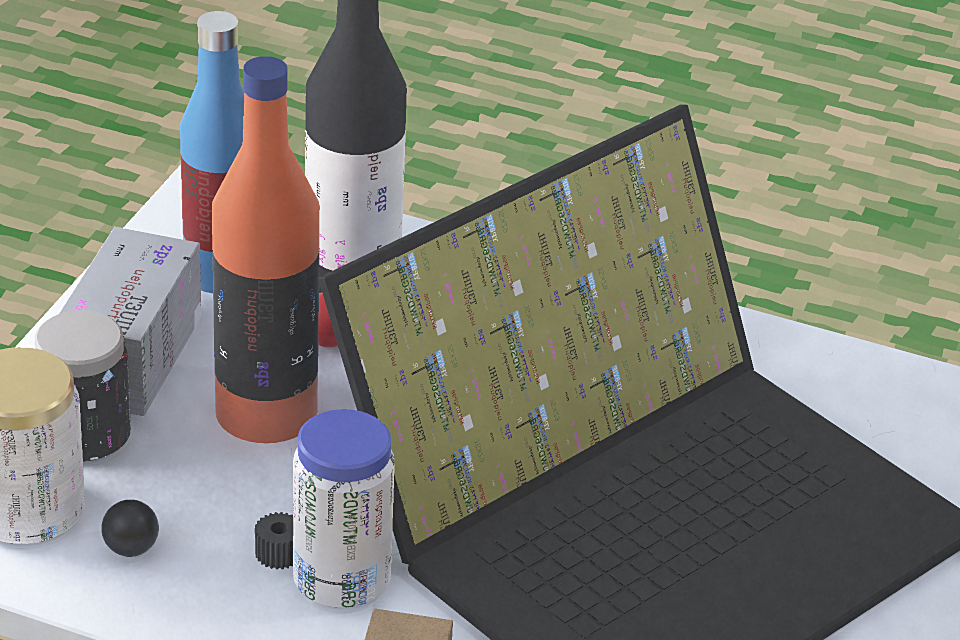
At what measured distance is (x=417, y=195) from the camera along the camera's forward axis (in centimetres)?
384.7

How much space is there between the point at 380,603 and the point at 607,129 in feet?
7.024

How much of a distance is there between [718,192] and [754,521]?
6.319 feet

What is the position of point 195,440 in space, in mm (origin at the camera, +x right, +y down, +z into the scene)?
(-209, 89, 2054)

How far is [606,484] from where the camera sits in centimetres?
201.5

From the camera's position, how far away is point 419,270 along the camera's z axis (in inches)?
75.93

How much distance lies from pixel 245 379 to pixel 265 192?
0.159 metres

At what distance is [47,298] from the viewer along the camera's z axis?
3624 mm

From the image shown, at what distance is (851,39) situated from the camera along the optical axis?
422.5 cm

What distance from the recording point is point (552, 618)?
1.903 m

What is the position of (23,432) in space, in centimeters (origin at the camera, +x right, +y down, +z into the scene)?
(-30.9, 7.6, 189.3)

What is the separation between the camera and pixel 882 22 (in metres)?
4.268

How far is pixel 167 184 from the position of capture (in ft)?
7.592

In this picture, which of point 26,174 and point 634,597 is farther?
point 26,174

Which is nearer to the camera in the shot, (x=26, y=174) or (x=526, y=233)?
(x=526, y=233)

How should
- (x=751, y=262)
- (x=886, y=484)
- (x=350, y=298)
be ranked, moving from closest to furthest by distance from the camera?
1. (x=350, y=298)
2. (x=886, y=484)
3. (x=751, y=262)

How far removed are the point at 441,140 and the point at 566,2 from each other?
43.5 cm
